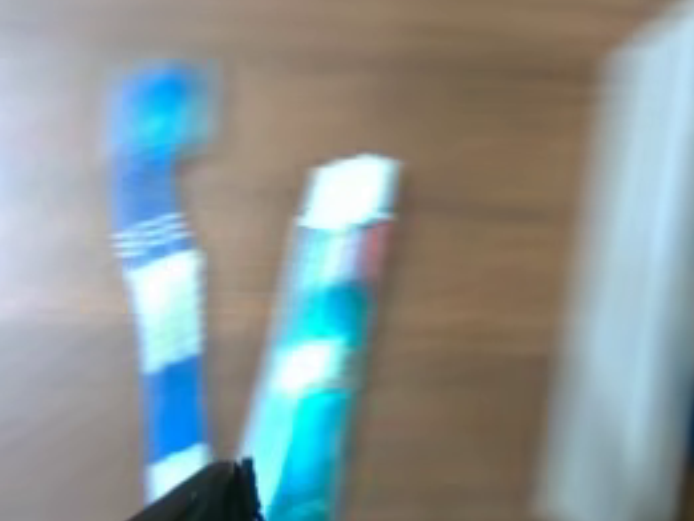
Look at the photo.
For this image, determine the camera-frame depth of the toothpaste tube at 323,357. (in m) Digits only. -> 0.330
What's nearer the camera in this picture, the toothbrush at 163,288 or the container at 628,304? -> container
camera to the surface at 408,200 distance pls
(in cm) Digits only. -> 34.2
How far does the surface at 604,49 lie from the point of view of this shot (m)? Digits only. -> 0.346
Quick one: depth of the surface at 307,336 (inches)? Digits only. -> 13.0
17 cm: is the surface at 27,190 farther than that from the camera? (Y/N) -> Y
